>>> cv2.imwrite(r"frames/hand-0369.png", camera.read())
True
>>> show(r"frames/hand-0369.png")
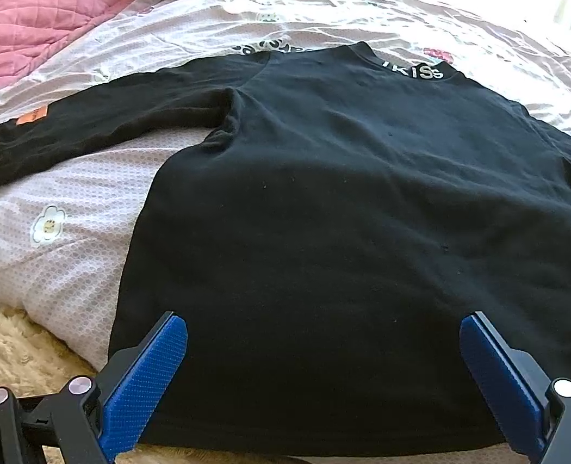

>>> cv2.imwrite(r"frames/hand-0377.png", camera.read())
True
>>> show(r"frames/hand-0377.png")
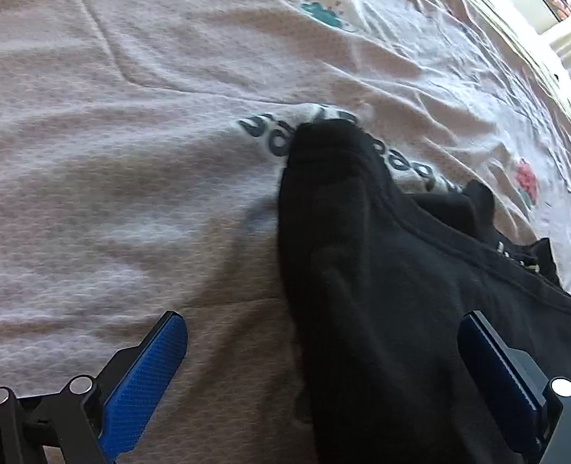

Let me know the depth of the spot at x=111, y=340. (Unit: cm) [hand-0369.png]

16.0 centimetres

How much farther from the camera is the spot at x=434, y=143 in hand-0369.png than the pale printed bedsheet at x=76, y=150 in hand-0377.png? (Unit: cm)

18.0 centimetres

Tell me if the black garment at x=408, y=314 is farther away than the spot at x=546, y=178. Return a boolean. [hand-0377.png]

false

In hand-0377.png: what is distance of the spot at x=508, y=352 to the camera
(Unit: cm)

7.6 centimetres

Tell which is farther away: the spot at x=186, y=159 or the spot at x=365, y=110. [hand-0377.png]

the spot at x=365, y=110

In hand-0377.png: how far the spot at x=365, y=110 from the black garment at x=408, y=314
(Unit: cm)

12.3 centimetres

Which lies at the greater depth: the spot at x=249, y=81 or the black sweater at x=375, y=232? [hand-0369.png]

the spot at x=249, y=81

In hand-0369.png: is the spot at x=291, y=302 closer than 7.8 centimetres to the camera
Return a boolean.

false

